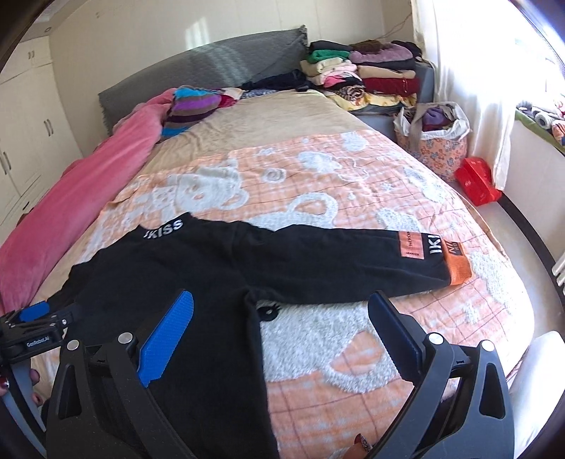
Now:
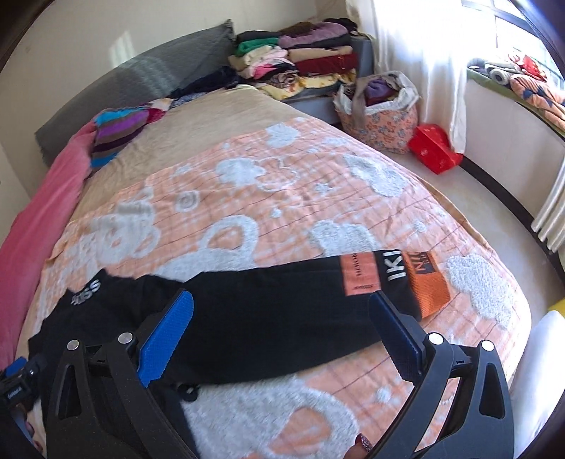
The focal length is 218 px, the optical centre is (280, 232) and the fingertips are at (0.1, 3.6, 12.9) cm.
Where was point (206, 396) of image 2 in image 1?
[286, 315]
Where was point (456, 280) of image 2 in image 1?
[477, 268]
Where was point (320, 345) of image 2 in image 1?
[381, 284]
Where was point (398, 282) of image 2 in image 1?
[436, 255]
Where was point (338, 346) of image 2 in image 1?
[394, 288]
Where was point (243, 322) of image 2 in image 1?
[326, 261]
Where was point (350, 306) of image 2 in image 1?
[403, 263]
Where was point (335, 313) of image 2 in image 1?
[393, 266]
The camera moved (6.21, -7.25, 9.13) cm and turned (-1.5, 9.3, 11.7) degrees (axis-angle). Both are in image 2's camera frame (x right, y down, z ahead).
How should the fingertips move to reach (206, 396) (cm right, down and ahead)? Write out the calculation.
In image 1: (286, 315)
Lens distortion: too large to triangulate
Estimated depth ≈ 16.8 cm
Right of the camera ≈ -7.7 cm
Down from the camera ≈ 17.0 cm
From the fingertips = (right, down, depth) - fingertips = (-7.7, 17.0, 16.8) - (0.1, 3.6, 12.9) = (-7.8, 13.4, 3.9) cm
Would the fingertips close on that exact spot? no
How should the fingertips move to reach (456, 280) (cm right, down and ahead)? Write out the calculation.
In image 1: (477, 268)
Lens distortion: too large to triangulate
Estimated depth ≈ 20.9 cm
Right of the camera ≈ 22.9 cm
Down from the camera ≈ 6.2 cm
From the fingertips = (right, down, depth) - fingertips = (22.9, 6.2, 20.9) - (0.1, 3.6, 12.9) = (22.8, 2.6, 8.0) cm
Would the fingertips close on that exact spot? no
